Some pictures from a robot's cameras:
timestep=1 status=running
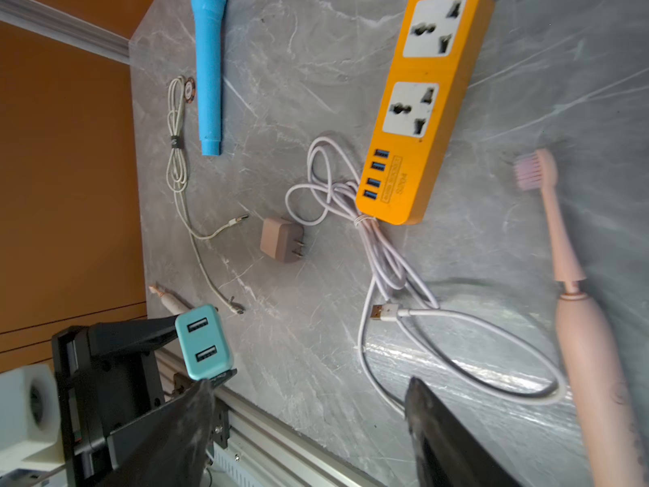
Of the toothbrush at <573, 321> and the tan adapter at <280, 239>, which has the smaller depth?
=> the toothbrush
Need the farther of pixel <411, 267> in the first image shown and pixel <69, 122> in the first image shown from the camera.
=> pixel <69, 122> in the first image shown
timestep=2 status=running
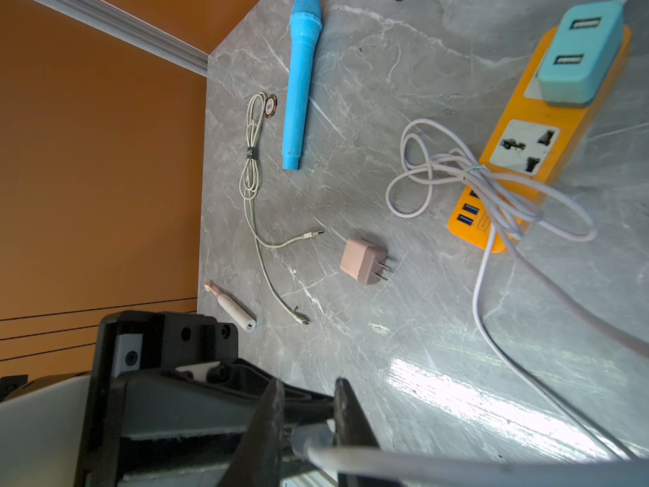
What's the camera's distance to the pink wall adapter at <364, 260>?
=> 12.6 inches
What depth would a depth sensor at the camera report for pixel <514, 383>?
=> 9.7 inches
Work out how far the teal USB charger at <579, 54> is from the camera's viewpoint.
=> 6.4 inches
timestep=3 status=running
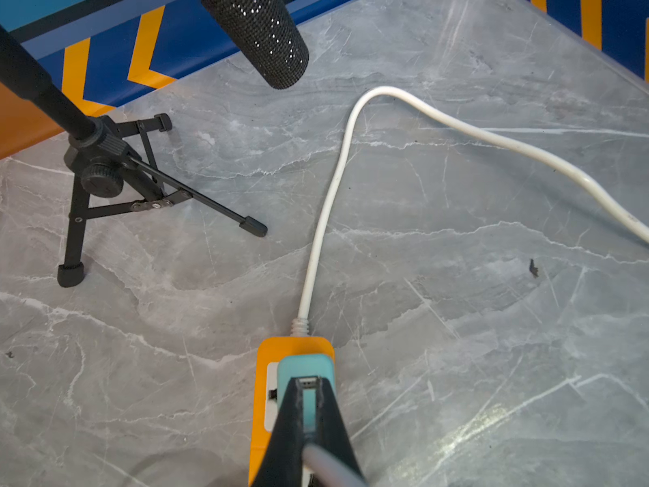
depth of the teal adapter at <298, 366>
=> 5.0 inches
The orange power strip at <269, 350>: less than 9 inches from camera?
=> yep
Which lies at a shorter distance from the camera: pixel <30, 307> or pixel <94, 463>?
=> pixel <94, 463>
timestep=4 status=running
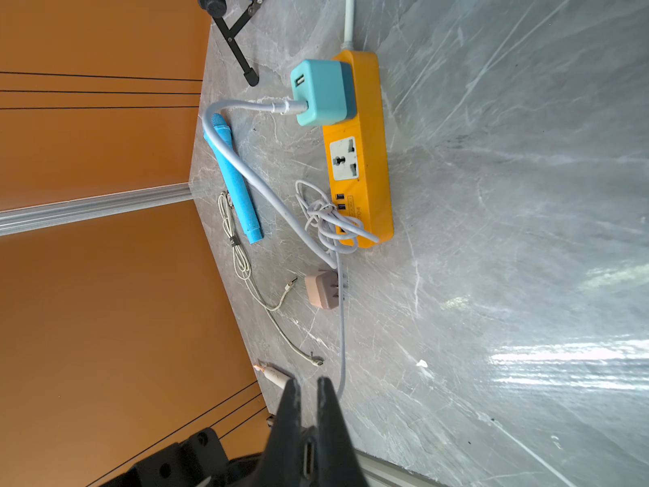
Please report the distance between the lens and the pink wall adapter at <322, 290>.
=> 13.5 inches
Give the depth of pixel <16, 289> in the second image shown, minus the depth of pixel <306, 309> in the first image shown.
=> 7.3 inches
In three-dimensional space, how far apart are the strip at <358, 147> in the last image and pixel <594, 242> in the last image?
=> 6.4 inches
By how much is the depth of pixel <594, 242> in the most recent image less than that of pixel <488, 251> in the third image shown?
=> 2.2 inches
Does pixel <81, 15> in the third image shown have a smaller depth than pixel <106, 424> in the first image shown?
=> nope
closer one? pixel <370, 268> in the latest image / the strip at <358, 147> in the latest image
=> the strip at <358, 147> in the latest image
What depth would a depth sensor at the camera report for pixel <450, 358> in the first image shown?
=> 9.0 inches
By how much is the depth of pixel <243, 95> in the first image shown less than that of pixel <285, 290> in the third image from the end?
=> 3.6 inches
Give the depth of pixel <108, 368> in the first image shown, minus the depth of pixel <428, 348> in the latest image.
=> -3.5 inches
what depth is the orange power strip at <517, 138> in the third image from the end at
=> 8.7 inches
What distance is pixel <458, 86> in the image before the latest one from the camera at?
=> 11.0 inches
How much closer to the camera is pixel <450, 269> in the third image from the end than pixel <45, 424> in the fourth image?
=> 12.1 inches
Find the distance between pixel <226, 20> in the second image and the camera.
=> 24.4 inches
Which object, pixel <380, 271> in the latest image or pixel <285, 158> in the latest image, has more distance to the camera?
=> pixel <285, 158> in the latest image
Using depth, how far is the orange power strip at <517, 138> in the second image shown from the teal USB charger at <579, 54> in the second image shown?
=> 2.5 inches
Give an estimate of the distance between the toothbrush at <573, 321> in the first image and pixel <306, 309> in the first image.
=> 9.1 inches
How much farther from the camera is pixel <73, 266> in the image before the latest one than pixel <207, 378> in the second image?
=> 3.2 inches
